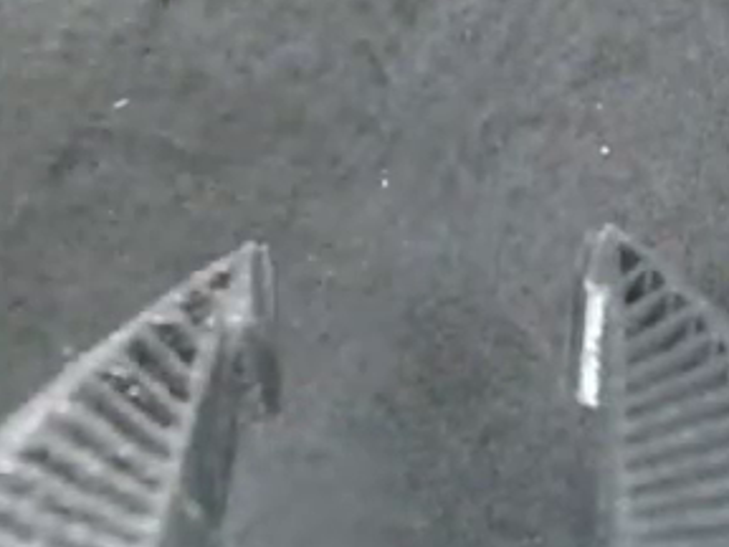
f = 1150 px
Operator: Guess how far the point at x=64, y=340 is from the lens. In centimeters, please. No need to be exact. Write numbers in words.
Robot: Fifteen centimetres
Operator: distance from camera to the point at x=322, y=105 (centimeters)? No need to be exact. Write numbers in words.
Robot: Sixteen centimetres
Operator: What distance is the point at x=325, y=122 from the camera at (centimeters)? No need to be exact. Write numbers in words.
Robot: Fifteen centimetres
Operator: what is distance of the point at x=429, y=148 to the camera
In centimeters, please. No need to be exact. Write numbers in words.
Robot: Sixteen centimetres
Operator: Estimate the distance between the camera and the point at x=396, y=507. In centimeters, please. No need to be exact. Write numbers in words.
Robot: Fifteen centimetres
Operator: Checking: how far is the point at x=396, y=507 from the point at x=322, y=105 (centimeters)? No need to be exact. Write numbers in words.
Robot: Five centimetres
